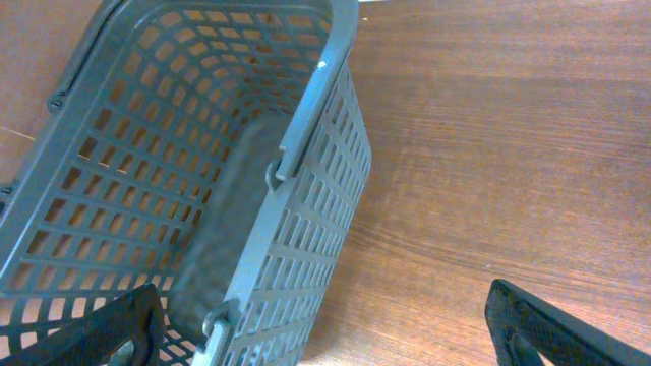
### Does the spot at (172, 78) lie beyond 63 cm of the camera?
No.

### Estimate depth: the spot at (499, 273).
From the viewpoint of this photo, the spot at (499, 273) is 39.1 cm away.

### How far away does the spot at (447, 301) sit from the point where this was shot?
The camera sees the spot at (447, 301) at a depth of 40.1 cm.

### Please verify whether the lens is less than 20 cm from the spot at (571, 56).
No.

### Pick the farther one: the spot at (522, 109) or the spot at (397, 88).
Of the two, the spot at (522, 109) and the spot at (397, 88), the farther is the spot at (397, 88).

